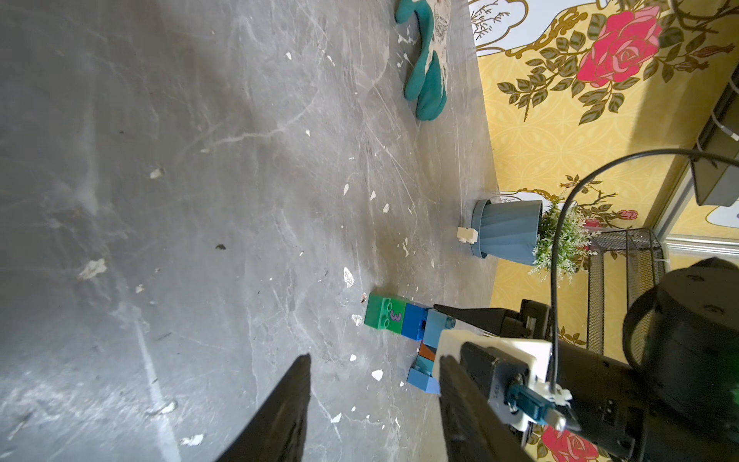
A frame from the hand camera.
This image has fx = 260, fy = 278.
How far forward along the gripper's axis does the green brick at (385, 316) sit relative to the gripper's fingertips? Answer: around 144 mm
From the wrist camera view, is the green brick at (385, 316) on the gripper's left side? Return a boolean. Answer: false
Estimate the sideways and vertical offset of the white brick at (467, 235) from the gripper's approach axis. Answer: 186 mm right / 154 mm down
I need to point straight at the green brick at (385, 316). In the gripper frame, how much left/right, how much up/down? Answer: 16 mm right / 121 mm down
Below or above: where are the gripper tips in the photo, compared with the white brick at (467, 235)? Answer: below
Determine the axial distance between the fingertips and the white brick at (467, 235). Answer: around 371 mm
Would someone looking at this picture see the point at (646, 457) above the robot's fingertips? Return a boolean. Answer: false
